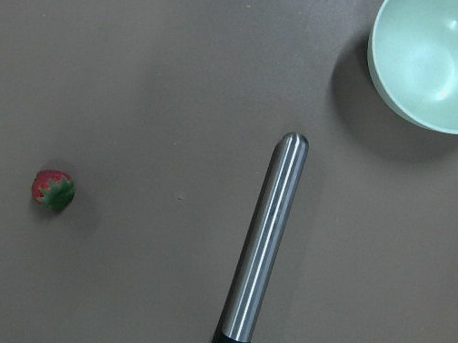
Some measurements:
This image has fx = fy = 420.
Straight-line distance, the strawberry at [52, 187] to the pale-green bowl at [443, 39]? 35 centimetres
How wide is the strawberry, for grasping purposes? Around 3 centimetres, I'd say.
Give me the range from the camera to the pale-green bowl. Maybe 37 centimetres.
